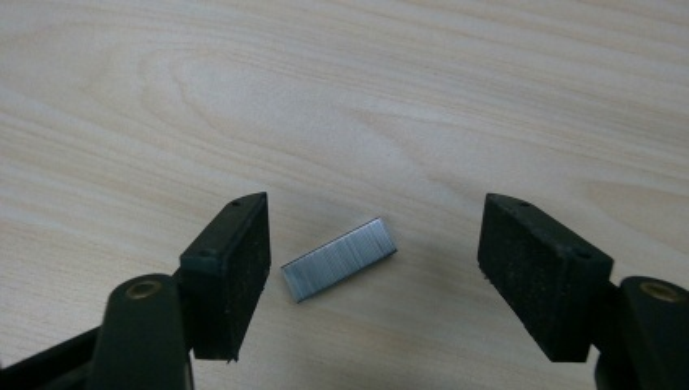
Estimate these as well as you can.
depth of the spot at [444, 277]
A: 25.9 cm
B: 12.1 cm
B

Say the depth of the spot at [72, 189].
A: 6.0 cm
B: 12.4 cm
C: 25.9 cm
B

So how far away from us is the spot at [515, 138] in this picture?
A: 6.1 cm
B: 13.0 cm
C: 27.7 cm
B

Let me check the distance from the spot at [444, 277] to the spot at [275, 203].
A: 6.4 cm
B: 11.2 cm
A

